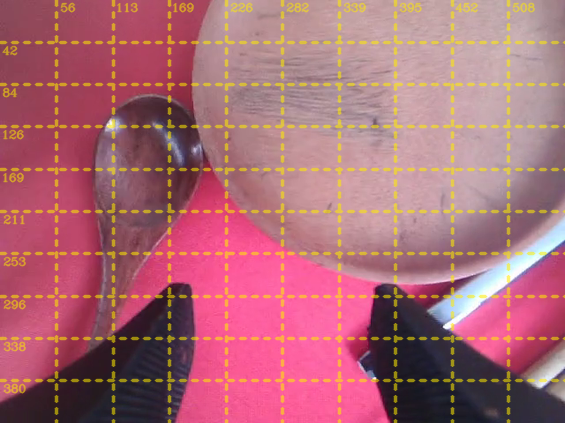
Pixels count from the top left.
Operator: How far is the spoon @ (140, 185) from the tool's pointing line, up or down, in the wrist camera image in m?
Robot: To line the gripper up with the spoon @ (140, 185) in its own frame, it must move 0.019 m up.
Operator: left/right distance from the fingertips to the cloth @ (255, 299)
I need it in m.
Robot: Measured left/right from the fingertips, the cloth @ (255, 299) sits 0.011 m to the left.
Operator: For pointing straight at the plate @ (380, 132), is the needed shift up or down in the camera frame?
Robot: As shown by the wrist cam, the gripper reaches the plate @ (380, 132) in aim by moving up.
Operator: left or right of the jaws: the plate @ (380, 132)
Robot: Relative to the gripper, the plate @ (380, 132) is on the right.
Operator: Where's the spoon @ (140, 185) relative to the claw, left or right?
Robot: The lateral correction needed for the spoon @ (140, 185) is to the left.
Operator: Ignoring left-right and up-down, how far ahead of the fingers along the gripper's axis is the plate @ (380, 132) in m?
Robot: The approach depth from the fingertips to the plate @ (380, 132) is about 0.064 m.
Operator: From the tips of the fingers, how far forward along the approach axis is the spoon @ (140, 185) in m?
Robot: To be level with the spoon @ (140, 185), the gripper must still advance 0.056 m.
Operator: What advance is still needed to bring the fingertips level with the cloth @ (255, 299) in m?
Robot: Along where the gripper points, the separation between its tips and the cloth @ (255, 299) is 0.040 m.
